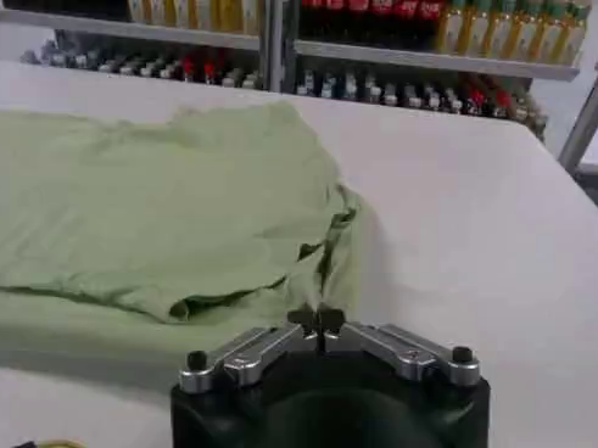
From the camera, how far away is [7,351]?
0.288 m

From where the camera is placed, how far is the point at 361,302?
1.107 ft

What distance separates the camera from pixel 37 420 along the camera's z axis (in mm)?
245

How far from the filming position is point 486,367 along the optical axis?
0.912 feet
